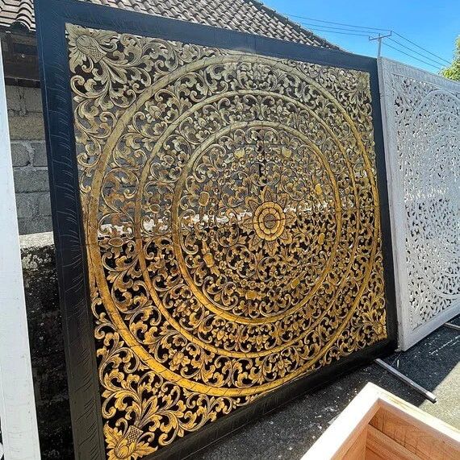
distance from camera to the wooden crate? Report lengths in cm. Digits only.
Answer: 188
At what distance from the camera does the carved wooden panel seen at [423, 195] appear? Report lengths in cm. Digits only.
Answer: 336
